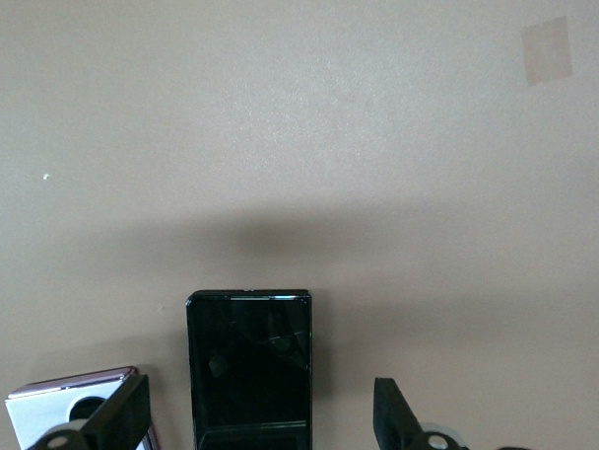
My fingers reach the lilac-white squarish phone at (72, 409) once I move 114 millimetres to the left, 39 millimetres down and 51 millimetres forward.
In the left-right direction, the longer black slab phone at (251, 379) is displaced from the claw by 10 millimetres to the left.
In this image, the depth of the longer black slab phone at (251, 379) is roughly 219 millimetres.
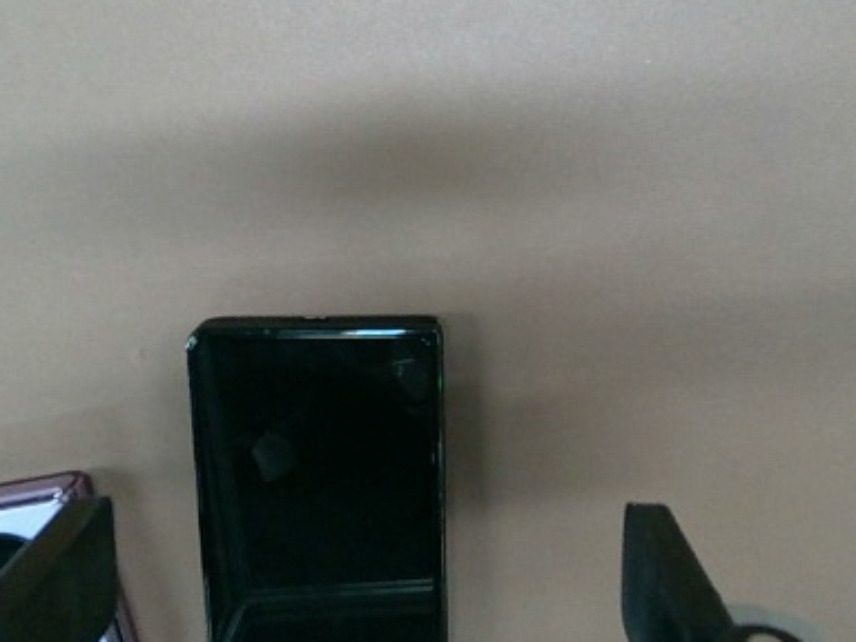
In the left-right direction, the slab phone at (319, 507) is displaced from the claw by 20 millimetres to the left.
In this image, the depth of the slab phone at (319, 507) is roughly 244 millimetres.
